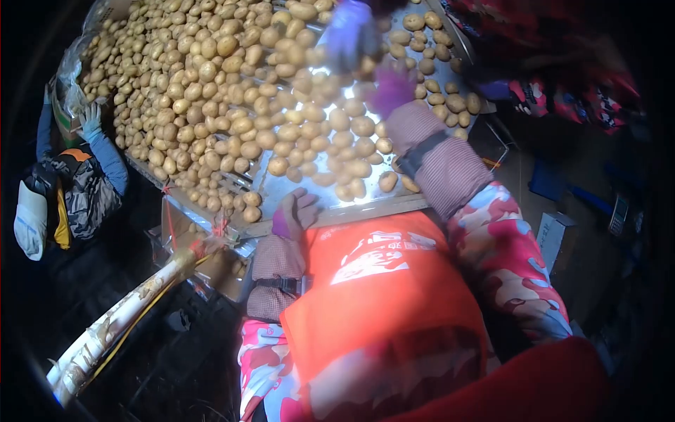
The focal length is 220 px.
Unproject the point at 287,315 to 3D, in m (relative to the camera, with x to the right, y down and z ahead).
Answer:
(-0.050, 0.113, 0.220)

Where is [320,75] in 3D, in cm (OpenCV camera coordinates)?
(-2.6, -30.5, 40.8)

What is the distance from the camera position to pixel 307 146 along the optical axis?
0.483 meters

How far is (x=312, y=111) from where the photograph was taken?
1.490ft

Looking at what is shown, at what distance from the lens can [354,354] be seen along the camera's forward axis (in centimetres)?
13.3

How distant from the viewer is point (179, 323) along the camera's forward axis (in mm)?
1757

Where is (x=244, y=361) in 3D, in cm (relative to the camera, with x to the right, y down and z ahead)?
(-14.9, 25.2, 28.5)

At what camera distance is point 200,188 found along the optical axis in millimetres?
543

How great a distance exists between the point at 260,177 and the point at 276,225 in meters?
0.158

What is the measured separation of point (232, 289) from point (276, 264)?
49.0 centimetres

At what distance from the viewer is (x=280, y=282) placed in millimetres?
400

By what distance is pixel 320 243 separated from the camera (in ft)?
1.672

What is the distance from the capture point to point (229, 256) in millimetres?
757

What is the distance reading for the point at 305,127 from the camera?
46.0 cm
